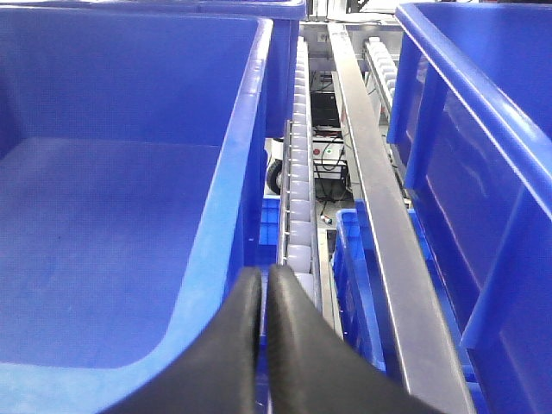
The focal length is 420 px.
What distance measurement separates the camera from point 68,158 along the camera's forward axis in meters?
0.512

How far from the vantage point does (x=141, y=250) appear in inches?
15.14

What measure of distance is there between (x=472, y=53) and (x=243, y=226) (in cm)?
40.5

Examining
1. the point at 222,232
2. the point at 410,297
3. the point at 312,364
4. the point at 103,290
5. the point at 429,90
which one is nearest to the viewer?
the point at 312,364

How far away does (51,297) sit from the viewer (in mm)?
338

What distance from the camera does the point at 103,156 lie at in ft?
1.687

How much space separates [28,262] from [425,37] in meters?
0.395

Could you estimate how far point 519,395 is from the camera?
24.3cm

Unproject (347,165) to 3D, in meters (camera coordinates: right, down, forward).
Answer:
(0.090, -0.025, 0.475)

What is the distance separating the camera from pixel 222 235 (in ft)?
0.537

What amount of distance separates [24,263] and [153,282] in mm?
118

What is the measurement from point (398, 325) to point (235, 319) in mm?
232

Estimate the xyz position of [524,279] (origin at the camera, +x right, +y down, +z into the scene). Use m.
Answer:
(0.143, 0.051, 0.237)

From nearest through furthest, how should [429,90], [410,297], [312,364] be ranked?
[312,364], [410,297], [429,90]

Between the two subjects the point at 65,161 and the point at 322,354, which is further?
the point at 65,161

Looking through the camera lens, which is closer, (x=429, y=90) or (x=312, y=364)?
(x=312, y=364)

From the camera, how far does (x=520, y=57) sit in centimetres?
48.8

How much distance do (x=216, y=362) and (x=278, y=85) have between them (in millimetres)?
480

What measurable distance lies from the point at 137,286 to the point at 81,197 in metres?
0.152

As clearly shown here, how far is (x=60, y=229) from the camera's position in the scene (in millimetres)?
407

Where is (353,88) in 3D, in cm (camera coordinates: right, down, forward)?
(12.5, -14.4, 61.5)

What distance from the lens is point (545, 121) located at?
529 millimetres

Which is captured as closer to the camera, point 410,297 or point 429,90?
point 410,297
